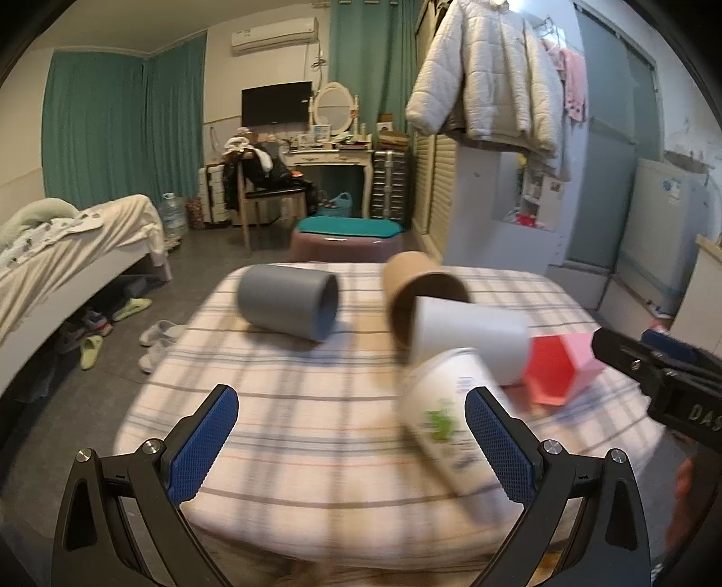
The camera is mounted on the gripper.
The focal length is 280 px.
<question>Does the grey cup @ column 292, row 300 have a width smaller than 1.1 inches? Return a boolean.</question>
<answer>False</answer>
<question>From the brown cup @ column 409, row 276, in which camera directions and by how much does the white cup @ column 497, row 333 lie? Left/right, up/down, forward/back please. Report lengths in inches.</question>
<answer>Right: 2.5 inches, down: 1.9 inches, back: 1.8 inches.</answer>
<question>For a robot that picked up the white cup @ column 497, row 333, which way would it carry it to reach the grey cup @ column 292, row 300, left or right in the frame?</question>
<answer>Left.</answer>
